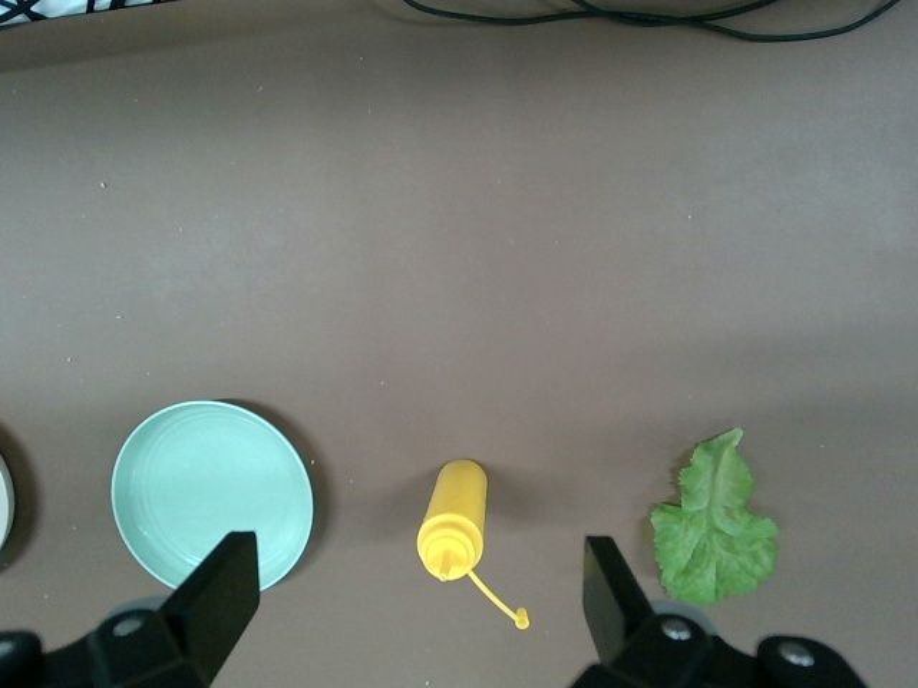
In a straight line, is the leaf more than 26 cm from where the gripper's fingertips are? Yes.
If the leaf stays put, which way does the bottle go to reach it, right or left? right
If the gripper moves 38 cm forward, will its fingertips undershoot the bottle? No.
